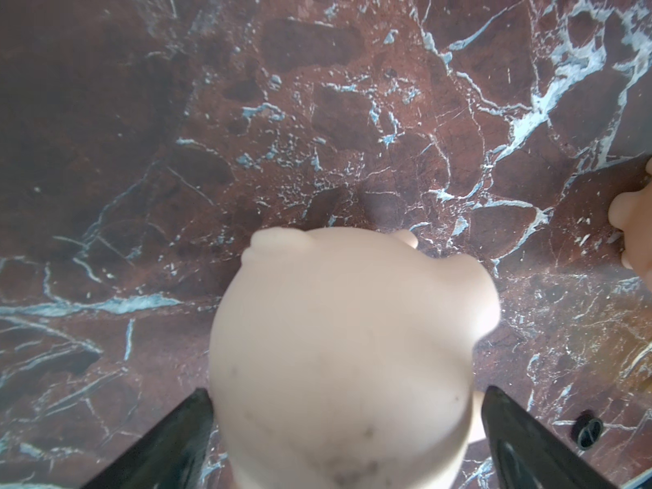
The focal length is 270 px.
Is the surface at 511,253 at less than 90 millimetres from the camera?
no

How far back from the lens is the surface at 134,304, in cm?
14.7

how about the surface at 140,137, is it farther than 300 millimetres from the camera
no

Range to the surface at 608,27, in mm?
177

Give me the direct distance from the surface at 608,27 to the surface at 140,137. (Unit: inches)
11.9

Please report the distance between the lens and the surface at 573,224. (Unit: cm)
20.5

